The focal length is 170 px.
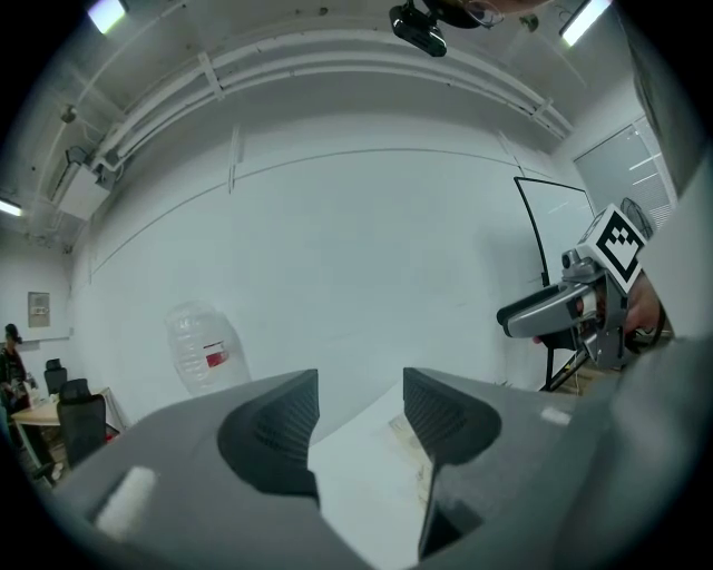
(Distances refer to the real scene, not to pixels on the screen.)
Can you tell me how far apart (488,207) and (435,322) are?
0.904 m

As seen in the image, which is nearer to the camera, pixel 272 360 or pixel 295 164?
pixel 272 360

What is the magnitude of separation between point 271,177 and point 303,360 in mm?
1057

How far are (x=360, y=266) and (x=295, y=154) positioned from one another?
2.765ft

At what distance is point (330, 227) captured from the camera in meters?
0.843

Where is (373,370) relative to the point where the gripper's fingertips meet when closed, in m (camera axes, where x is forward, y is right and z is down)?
(0.693, 0.072, 0.373)

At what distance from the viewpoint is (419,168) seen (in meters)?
0.918

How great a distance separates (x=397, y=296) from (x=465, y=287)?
42.2 cm

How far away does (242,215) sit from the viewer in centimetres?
81.2

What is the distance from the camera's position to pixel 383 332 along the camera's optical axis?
822 millimetres

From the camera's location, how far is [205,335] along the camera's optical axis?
1.909ft

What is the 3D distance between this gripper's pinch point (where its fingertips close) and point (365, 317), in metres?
0.720

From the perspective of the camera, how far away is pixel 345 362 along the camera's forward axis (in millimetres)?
796

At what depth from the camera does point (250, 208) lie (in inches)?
32.21

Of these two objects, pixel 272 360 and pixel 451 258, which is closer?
pixel 272 360

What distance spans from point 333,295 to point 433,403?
769 mm

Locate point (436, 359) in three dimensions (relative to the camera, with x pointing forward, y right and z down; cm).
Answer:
(83.1, 42.6, 39.7)

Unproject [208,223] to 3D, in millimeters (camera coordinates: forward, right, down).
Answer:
(790, -906, -387)

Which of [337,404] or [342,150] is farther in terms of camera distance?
[342,150]

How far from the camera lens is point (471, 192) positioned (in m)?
0.940

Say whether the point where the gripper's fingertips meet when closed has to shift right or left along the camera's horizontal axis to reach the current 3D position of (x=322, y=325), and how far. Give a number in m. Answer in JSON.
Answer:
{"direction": "left", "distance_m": 0.182}

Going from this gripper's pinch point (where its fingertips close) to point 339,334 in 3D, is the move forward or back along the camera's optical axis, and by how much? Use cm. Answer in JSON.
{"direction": "forward", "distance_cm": 69.6}

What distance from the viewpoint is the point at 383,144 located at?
917 mm

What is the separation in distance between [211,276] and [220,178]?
670mm

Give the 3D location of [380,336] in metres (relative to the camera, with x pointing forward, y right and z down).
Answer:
(0.819, 0.112, 0.252)
